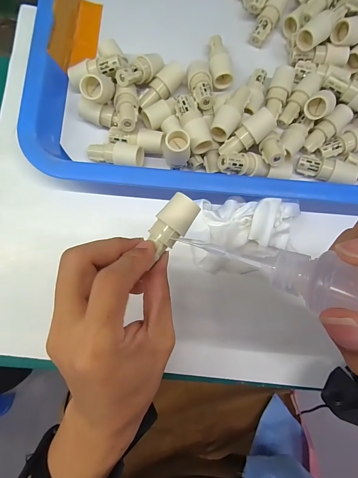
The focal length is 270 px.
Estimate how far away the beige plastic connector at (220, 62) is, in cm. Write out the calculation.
Endpoints: (216, 34), (223, 89)
True span ≈ 5.6 cm
Span in the image = √((223 - 216)² + (89 - 34)²) = 55 px
Depth = focal length × true span / span in the image = 270 × 5.6 / 55 = 27.5 cm
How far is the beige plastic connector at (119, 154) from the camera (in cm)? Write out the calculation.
Endpoints: (87, 150), (144, 155)
True span ≈ 5.4 cm
Span in the image = √((144 - 87)² + (155 - 150)²) = 57 px
Depth = focal length × true span / span in the image = 270 × 5.4 / 57 = 25.6 cm
